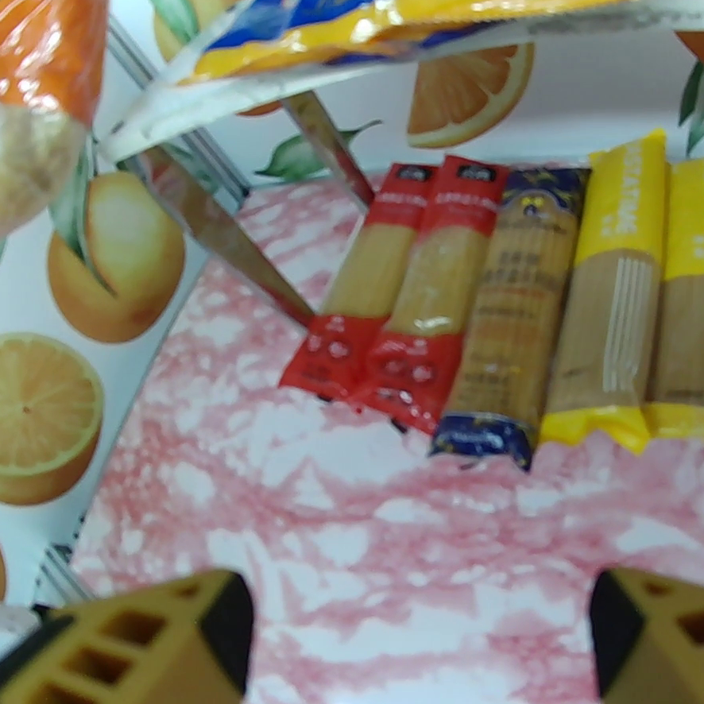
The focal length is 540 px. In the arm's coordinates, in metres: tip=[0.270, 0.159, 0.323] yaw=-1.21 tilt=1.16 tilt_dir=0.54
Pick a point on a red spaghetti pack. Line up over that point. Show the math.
Red spaghetti pack: pixel (411, 363)
Spot straight below the gripper: (593, 655)
Gap right in the image ~ -0.099 m
Gap up in the image ~ 0.223 m
Image right, in the arm's axes = (cos(yaw), sin(yaw)) = (cos(-1.21), sin(-1.21)) = (0.353, -0.936)
Image up, in the arm's axes = (-sin(yaw), cos(yaw)) = (0.936, 0.353)
Move = gap right * image right + gap up * image up = -0.099 * (0.353, -0.936) + 0.223 * (0.936, 0.353) = (0.174, 0.171) m
Goal = tip + move = (0.270, 0.159) + (0.174, 0.171) = (0.444, 0.330) m
Distance to move = sqrt(0.174**2 + 0.171**2) = 0.244 m
Lined up to begin with (within 0.02 m)? 0.244 >= 0.02, so no
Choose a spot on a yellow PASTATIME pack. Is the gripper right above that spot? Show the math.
Yellow PASTATIME pack: pixel (702, 377)
Spot straight below the gripper: (593, 655)
Gap right in the image ~ 0.106 m
Gap up in the image ~ 0.158 m
Image right, in the arm's axes = (cos(yaw), sin(yaw)) = (cos(-1.21), sin(-1.21)) = (0.353, -0.936)
Image up, in the arm's axes = (-sin(yaw), cos(yaw)) = (0.936, 0.353)
Move = gap right * image right + gap up * image up = 0.106 * (0.353, -0.936) + 0.158 * (0.936, 0.353) = (0.185, -0.043) m
Goal = tip + move = (0.270, 0.159) + (0.185, -0.043) = (0.455, 0.116) m
Distance to move = sqrt(0.185**2 + (-0.043)**2) = 0.190 m
Lined up (within 0.02 m)? 0.190 >= 0.02, so no
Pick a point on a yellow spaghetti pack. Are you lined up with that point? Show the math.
Yellow spaghetti pack: pixel (606, 341)
Spot straight below the gripper: (593, 655)
Gap right in the image ~ 0.047 m
Gap up in the image ~ 0.193 m
Image right, in the arm's axes = (cos(yaw), sin(yaw)) = (cos(-1.21), sin(-1.21)) = (0.353, -0.936)
Image up, in the arm's axes = (-sin(yaw), cos(yaw)) = (0.936, 0.353)
Move = gap right * image right + gap up * image up = 0.047 * (0.353, -0.936) + 0.193 * (0.936, 0.353) = (0.197, 0.024) m
Goal = tip + move = (0.270, 0.159) + (0.197, 0.024) = (0.467, 0.183) m
Distance to move = sqrt(0.197**2 + 0.024**2) = 0.198 m
Lined up (within 0.02 m)? 0.198 >= 0.02, so no
